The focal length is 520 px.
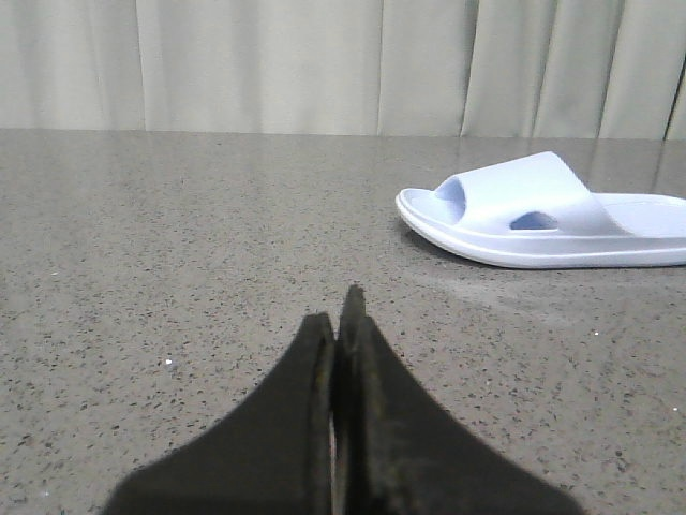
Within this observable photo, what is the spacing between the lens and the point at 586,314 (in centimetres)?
30.6

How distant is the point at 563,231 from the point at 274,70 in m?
0.475

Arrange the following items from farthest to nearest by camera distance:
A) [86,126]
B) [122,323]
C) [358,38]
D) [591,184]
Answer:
[86,126], [358,38], [591,184], [122,323]

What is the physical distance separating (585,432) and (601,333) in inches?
3.37

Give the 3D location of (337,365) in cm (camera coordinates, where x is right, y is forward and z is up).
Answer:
(-0.1, 11.3, -2.8)

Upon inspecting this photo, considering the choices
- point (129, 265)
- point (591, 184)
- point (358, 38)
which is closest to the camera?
point (129, 265)

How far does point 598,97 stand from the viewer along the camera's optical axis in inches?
29.02

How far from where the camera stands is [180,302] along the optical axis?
12.32 inches

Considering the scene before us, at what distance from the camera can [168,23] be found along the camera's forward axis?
26.42 inches

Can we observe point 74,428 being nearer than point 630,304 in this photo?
Yes

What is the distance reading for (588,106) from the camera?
74.0 cm

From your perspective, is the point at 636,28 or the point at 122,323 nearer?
the point at 122,323

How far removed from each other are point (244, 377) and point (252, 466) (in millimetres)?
196

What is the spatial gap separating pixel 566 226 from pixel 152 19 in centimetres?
56.5

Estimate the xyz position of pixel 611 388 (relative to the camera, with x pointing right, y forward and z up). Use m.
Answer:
(0.124, 0.246, -0.072)

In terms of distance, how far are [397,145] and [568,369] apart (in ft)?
1.532

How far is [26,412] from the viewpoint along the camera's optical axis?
0.743 ft

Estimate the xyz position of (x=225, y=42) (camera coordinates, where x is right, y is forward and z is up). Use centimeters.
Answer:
(-15.4, 68.7, 24.9)

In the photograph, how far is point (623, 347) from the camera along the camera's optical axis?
0.277 meters

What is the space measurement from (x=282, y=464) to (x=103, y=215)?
16.86 inches

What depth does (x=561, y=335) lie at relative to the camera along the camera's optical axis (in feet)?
0.942

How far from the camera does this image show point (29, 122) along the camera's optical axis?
72.0cm

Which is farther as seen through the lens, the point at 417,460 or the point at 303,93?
the point at 303,93
